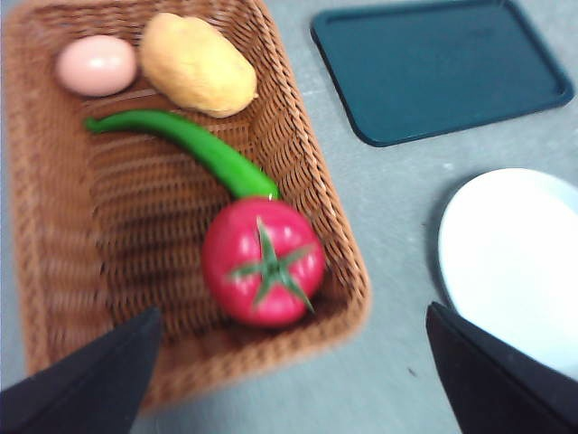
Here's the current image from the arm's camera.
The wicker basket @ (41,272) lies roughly 7 inches from the fingertips.
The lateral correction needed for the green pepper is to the left.
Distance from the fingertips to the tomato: 5 inches.
